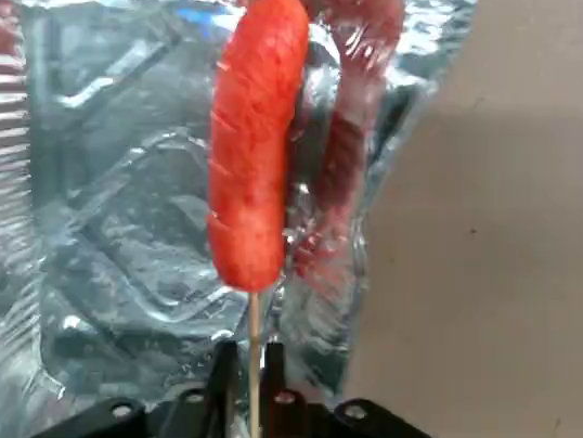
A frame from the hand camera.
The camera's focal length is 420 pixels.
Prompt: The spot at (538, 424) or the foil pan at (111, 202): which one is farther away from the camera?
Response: The spot at (538, 424).

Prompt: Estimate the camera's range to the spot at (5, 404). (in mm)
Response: About 184 millimeters.

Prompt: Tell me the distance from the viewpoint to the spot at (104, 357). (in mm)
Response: About 181 millimeters.

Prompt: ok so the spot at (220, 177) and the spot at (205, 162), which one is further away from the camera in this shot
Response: The spot at (205, 162).

